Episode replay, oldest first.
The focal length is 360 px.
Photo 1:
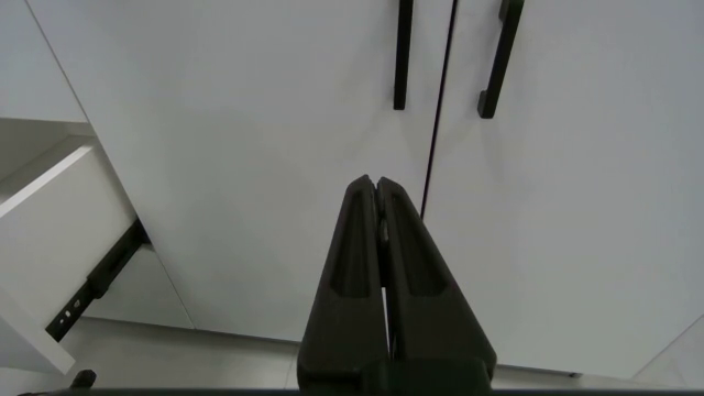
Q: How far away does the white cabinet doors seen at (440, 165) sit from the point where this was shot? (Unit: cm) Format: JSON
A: {"estimate_cm": 39.6}
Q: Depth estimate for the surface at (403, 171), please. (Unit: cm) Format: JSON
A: {"estimate_cm": 40.1}
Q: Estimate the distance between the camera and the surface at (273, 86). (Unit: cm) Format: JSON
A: {"estimate_cm": 35.5}
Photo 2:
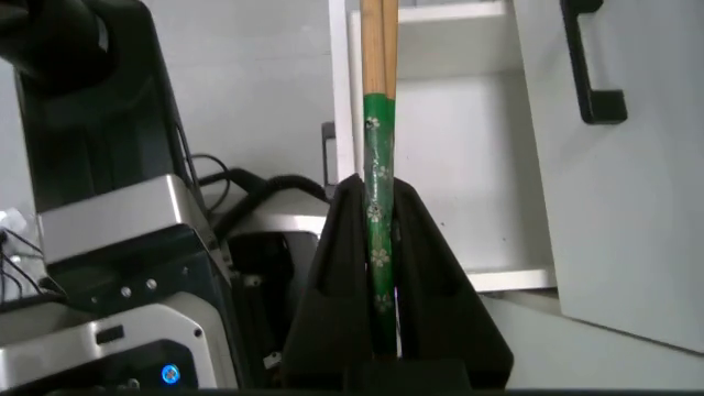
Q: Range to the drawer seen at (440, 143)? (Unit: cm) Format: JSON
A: {"estimate_cm": 52.2}
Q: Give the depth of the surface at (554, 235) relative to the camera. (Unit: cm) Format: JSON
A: {"estimate_cm": 31.6}
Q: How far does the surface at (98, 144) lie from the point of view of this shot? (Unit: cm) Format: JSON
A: {"estimate_cm": 34.2}
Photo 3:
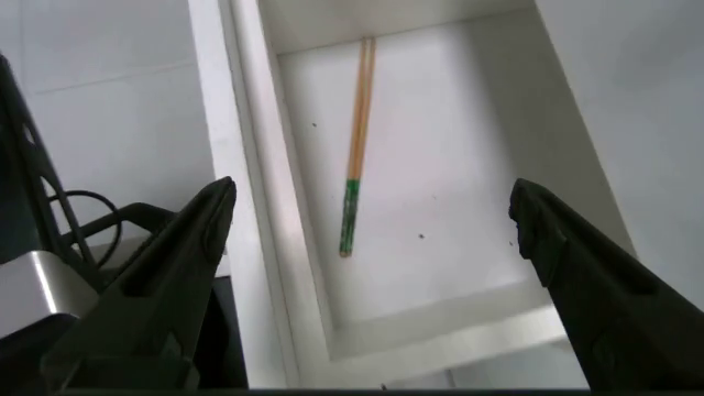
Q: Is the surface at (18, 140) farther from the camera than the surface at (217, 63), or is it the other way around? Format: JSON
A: {"estimate": "surface at (18, 140)"}
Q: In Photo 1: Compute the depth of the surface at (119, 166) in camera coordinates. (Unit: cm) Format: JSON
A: {"estimate_cm": 44.9}
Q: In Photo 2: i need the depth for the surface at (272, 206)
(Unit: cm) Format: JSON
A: {"estimate_cm": 67.6}
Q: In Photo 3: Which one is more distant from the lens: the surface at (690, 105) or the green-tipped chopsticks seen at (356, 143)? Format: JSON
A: {"estimate": "green-tipped chopsticks seen at (356, 143)"}
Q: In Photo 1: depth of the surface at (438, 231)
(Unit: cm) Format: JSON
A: {"estimate_cm": 45.5}
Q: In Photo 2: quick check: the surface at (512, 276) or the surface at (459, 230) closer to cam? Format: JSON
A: {"estimate": "surface at (512, 276)"}
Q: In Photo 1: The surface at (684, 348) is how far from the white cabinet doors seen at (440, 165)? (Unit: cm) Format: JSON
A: {"estimate_cm": 54.7}
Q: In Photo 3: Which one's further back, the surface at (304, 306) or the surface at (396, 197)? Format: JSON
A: {"estimate": "surface at (396, 197)"}
